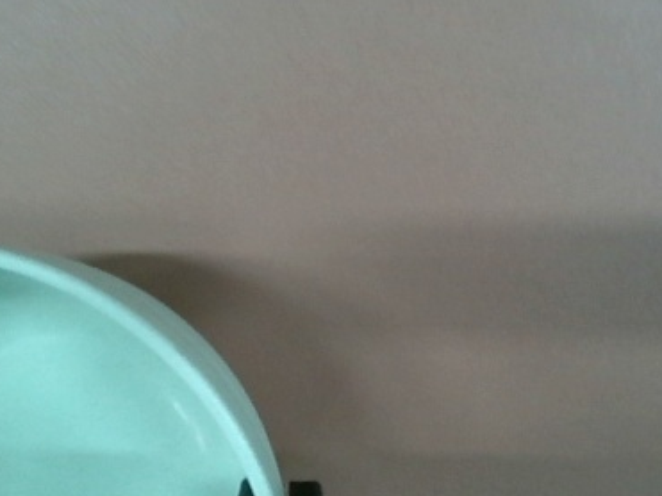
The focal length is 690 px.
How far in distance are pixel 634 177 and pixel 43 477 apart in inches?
6.76

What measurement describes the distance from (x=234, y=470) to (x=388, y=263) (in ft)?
0.214

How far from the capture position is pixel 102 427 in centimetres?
17.8

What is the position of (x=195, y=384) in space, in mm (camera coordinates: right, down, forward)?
(-26, 26, 131)

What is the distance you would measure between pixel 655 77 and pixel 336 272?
0.303 feet

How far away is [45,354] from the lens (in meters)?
0.175

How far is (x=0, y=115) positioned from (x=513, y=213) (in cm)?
13.2

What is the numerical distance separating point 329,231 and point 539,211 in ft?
0.177

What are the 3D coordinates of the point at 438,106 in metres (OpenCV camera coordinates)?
(0.026, -0.035, 0.172)

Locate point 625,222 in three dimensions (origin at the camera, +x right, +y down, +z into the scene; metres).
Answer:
(0.075, -0.007, 0.176)

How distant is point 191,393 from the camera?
17.2cm

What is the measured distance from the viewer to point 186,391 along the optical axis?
0.172 metres

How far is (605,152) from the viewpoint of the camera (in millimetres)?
173

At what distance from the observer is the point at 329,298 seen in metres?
0.181

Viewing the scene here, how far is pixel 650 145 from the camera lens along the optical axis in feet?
0.565

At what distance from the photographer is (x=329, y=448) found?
0.619 ft

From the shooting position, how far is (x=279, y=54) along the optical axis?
0.171m

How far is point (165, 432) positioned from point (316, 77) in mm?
98
